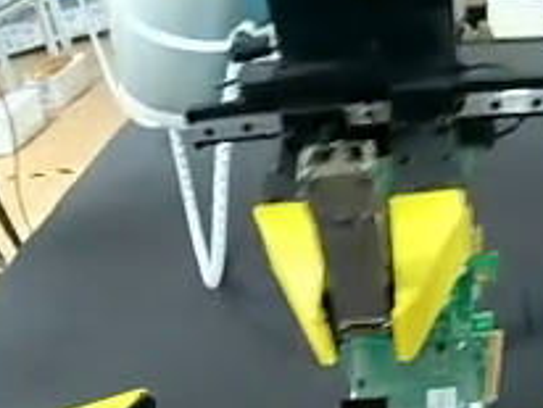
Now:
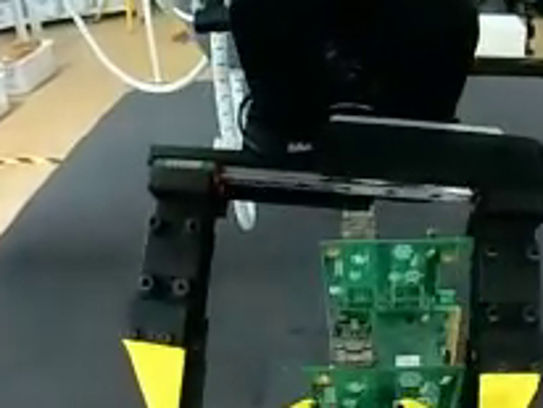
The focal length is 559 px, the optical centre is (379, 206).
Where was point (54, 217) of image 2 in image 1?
[87, 210]
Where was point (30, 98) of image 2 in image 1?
[65, 112]
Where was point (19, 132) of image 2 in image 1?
[57, 146]
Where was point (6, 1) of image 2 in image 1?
[34, 20]
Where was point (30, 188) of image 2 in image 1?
[65, 188]
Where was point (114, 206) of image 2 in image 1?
[147, 193]
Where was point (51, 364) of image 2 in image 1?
[88, 341]
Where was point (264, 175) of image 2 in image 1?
moved
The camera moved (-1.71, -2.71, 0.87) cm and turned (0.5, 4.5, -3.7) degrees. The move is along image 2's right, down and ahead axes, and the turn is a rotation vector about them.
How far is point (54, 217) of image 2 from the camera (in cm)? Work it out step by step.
Same point in image 1: (87, 210)
Lens distortion: too large to triangulate
Depth by eye: about 53.2 cm
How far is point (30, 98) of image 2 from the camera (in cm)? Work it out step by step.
Same point in image 1: (65, 112)
Lens distortion: too large to triangulate
Depth by eye: about 287.3 cm
